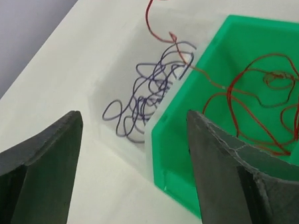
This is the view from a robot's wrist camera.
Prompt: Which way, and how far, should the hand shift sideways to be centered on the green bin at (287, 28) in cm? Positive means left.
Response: -12.9

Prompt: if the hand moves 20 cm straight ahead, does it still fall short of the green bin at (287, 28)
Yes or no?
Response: no

